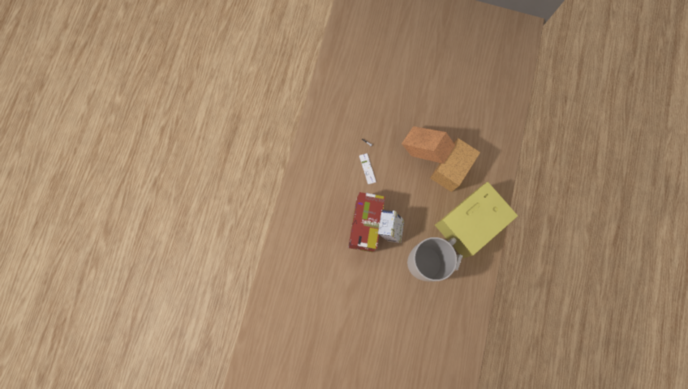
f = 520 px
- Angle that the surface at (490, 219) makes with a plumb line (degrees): 90
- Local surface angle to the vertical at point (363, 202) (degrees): 90
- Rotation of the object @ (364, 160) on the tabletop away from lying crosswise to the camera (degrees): 74
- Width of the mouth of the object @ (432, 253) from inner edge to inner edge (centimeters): 9
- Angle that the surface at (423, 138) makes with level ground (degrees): 46
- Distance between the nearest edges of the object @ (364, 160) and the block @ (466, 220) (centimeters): 17
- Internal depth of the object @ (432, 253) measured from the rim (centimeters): 10
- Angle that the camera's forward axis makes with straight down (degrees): 13
